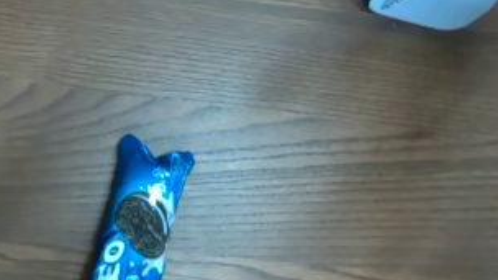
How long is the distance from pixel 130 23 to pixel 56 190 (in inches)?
5.75

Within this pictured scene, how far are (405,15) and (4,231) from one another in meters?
0.373

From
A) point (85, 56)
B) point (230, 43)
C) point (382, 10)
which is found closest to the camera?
point (85, 56)

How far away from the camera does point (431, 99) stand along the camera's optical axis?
48.5cm

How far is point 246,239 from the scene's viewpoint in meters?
0.430

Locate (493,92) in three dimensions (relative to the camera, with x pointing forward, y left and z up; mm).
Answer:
(501, -214, 42)

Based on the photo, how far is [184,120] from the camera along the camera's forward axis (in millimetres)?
426

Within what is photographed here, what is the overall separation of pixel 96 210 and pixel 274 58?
0.192 metres

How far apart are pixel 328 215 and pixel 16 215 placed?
24.8cm

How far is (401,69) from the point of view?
480 mm

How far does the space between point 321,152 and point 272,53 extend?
93mm

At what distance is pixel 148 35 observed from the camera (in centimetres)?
42.6

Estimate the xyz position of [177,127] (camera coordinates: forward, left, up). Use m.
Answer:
(0.424, 0.058, 0.011)

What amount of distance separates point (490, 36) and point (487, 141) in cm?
9.5

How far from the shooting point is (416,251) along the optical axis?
467mm

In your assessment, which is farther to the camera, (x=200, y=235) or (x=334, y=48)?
(x=334, y=48)

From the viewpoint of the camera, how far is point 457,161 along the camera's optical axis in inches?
19.09

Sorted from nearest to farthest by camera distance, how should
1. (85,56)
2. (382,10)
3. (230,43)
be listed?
(85,56), (230,43), (382,10)

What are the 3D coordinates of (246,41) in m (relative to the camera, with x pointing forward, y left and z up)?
(0.447, 0.004, 0.082)

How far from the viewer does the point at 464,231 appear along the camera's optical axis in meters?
0.479

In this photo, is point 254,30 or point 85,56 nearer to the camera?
point 85,56

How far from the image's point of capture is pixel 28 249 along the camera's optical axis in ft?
1.264

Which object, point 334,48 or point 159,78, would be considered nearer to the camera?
point 159,78
